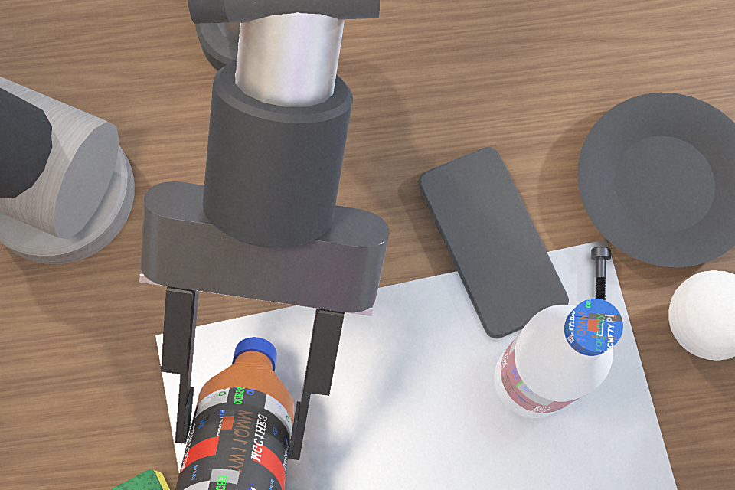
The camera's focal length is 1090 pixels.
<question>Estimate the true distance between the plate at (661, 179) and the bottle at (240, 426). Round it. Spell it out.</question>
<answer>Forty-one centimetres</answer>
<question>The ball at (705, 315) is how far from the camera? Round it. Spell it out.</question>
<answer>Seventy-eight centimetres</answer>
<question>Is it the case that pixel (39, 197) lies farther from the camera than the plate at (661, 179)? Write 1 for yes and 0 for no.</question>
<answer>0</answer>
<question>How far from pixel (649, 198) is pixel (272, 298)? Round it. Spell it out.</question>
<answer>Thirty-nine centimetres</answer>
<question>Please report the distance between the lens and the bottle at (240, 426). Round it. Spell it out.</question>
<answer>Sixty-six centimetres</answer>
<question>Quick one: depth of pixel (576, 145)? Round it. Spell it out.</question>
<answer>Eighty-eight centimetres</answer>
